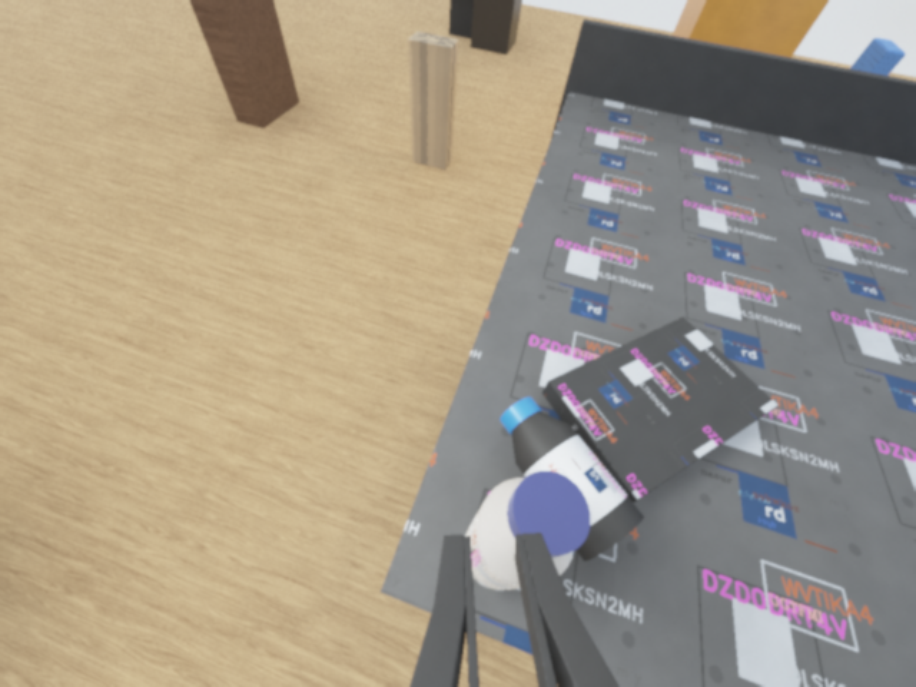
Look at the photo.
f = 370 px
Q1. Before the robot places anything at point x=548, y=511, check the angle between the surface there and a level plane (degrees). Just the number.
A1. 0

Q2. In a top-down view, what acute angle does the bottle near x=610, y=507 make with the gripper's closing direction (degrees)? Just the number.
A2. 59

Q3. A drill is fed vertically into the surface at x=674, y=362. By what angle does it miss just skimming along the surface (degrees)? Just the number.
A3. 90

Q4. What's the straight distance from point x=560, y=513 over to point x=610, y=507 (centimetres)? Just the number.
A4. 11

